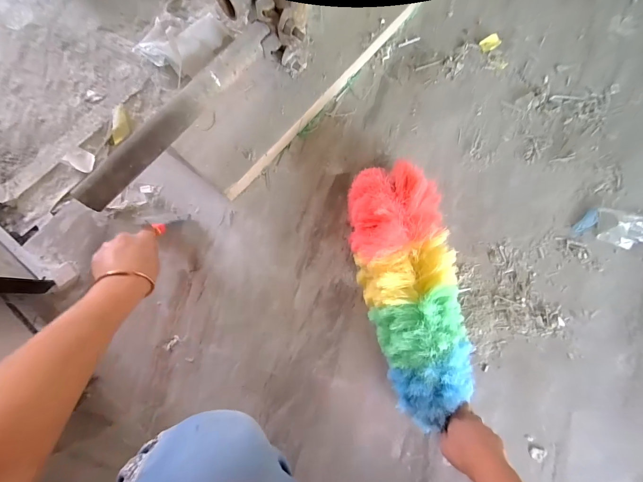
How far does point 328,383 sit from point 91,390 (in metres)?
0.419

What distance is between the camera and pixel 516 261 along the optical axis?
0.585 metres

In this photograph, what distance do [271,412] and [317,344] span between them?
0.140 metres

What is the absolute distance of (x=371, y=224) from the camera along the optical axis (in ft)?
1.699

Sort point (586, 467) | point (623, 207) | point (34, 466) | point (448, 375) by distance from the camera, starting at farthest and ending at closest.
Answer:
point (623, 207) → point (586, 467) → point (448, 375) → point (34, 466)

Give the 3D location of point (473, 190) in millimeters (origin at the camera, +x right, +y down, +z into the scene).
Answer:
(296, -99, 598)

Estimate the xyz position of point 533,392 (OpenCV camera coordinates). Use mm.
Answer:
(370, 264, 534)

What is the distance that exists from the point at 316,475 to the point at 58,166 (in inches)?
31.47

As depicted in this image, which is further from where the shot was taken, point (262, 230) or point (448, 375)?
point (262, 230)

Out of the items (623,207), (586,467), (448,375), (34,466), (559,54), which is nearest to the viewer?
(34,466)

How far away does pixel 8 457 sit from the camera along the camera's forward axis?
213 millimetres

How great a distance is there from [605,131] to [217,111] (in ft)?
2.593

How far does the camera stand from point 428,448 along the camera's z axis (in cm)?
52.7

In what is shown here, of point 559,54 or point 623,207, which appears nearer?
point 623,207

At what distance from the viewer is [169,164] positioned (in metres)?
0.611

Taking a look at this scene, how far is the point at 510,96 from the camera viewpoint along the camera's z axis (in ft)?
2.119

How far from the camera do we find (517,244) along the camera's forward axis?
590 mm

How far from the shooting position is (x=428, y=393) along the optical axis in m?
0.483

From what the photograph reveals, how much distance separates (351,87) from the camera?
65.3 centimetres

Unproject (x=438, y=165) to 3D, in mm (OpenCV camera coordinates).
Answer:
(235, -152, 615)

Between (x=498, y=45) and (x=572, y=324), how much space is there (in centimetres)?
59.8

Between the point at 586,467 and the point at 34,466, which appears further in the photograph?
the point at 586,467

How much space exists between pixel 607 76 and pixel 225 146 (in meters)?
0.822
